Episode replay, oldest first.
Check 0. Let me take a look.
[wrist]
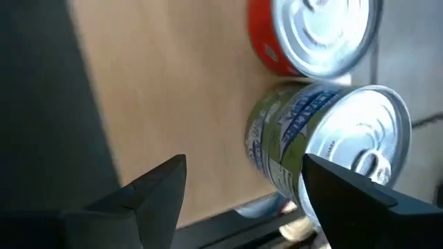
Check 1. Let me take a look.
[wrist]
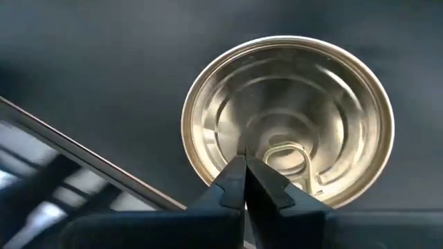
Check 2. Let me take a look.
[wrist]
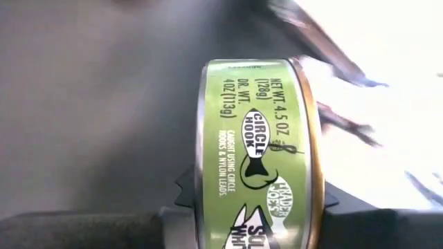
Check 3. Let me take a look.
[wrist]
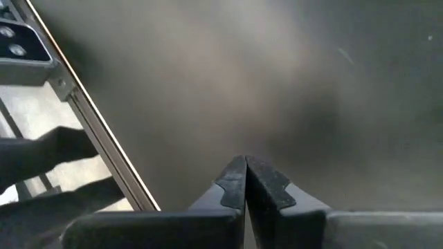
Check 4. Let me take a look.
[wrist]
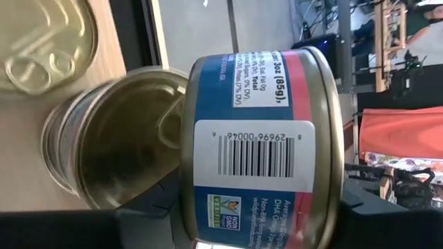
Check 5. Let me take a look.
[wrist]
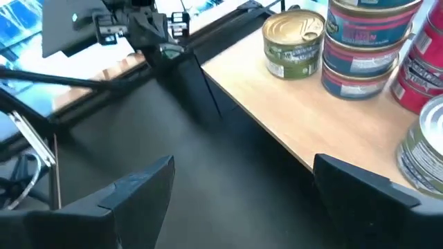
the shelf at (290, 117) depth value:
306 mm
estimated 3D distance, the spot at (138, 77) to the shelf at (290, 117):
542 mm
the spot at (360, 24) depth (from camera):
219 mm
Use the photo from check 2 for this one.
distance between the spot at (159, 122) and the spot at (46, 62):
137 mm
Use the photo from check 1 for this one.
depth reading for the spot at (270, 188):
70 mm
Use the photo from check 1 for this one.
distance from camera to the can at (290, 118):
134 mm
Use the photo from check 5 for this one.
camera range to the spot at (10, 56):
2750 mm
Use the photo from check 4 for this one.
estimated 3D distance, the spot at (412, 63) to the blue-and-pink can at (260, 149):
3162 mm
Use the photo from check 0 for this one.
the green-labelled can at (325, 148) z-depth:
120 mm
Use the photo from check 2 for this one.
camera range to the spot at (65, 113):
245 mm
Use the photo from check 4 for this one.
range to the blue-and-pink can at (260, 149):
62 mm
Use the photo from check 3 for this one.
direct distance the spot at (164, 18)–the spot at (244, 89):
80 mm
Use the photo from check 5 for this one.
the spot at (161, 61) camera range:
692 mm
